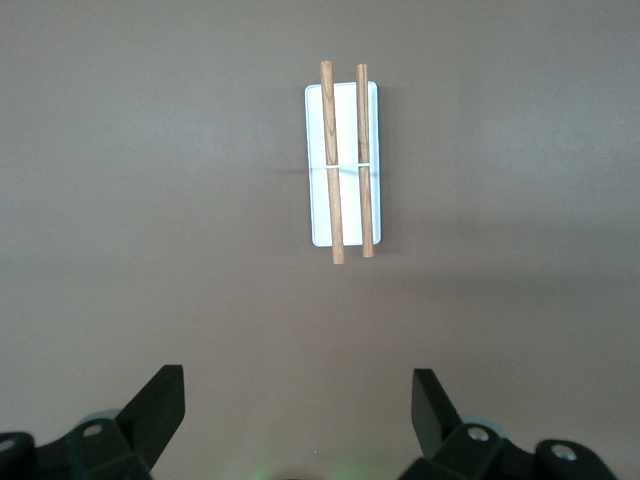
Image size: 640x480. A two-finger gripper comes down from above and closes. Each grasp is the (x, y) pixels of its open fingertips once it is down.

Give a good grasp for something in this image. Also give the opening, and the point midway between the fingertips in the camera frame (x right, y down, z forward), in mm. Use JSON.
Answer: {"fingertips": [[348, 165], [375, 164]], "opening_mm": 36, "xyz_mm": [52, -105, 514]}

